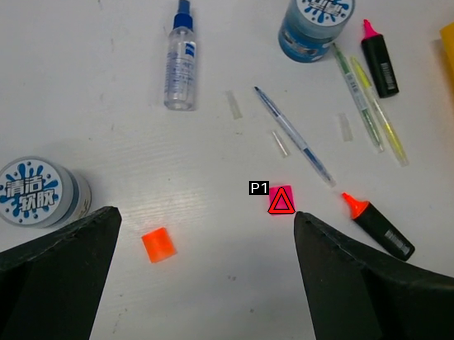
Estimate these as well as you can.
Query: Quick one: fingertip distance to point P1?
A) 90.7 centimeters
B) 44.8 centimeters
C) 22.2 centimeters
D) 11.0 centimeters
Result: C)
